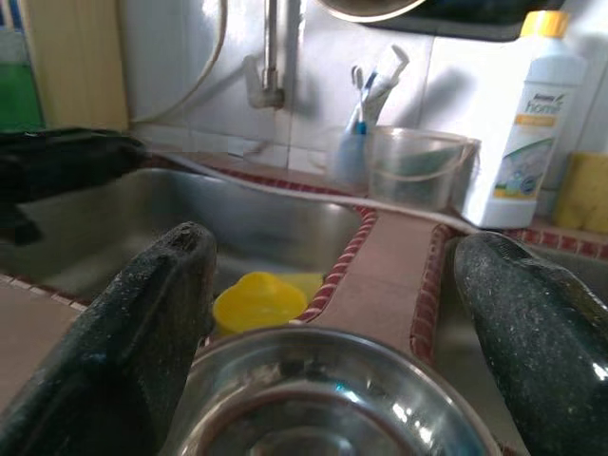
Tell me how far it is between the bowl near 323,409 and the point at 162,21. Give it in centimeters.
The distance is about 64.1 cm.
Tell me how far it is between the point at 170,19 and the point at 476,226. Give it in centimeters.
The distance is about 55.3 cm.
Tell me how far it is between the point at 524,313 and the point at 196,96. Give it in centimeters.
The distance is about 64.9 cm.
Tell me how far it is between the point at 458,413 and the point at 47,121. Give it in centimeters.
The distance is about 59.7 cm.
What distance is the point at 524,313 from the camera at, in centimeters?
Roughly 7.3 cm from the viewpoint.
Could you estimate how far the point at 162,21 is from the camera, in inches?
It's 24.3 in away.
